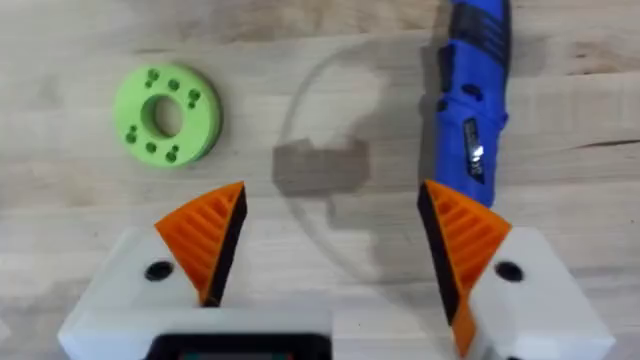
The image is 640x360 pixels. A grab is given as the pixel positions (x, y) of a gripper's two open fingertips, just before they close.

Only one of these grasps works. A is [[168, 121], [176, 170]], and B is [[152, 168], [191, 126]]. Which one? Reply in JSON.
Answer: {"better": "A", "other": "finger_hits_object"}

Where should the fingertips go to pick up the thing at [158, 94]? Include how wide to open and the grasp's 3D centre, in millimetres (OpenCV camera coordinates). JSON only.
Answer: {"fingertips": [[163, 53], [171, 113]], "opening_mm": 52, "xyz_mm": [-138, -80, 321]}

